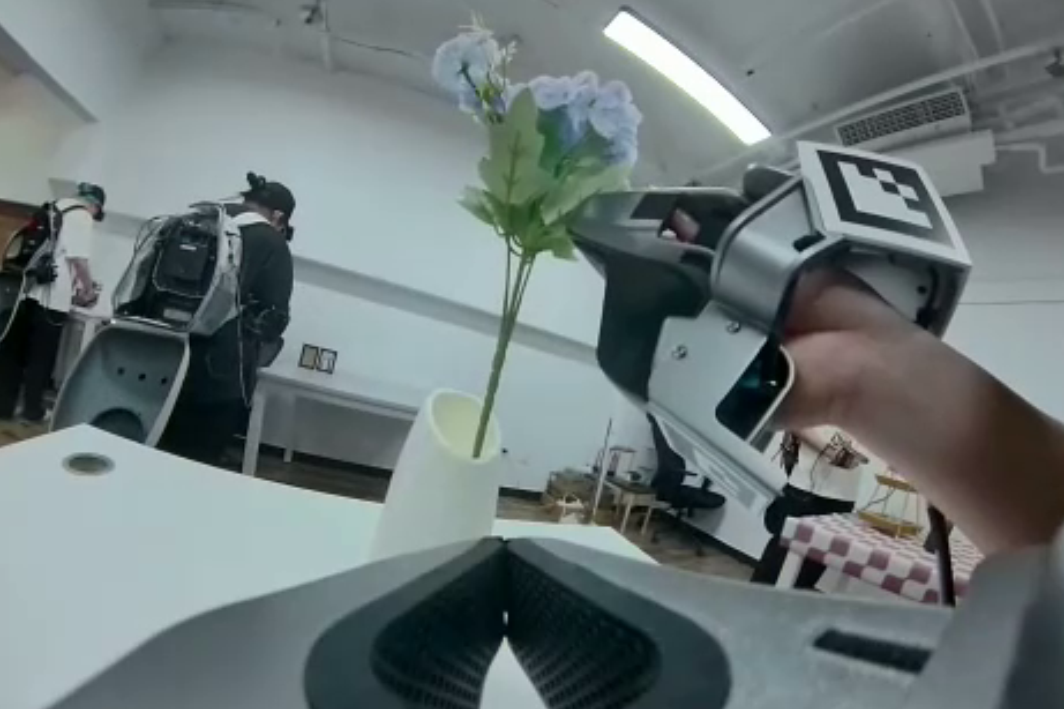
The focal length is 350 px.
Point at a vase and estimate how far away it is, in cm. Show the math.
Position in the image: (444, 490)
Edges: (396, 469), (498, 498)
Apparent span = sqrt((498 - 396)**2 + (498 - 469)**2) = 106 px
Real span ~ 6.3 cm
Distance from the camera = focal length * real span / apparent span = 350 * 6.3 / 106 = 20.8 cm
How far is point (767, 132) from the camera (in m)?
1.563
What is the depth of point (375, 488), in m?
2.460
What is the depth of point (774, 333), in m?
0.101
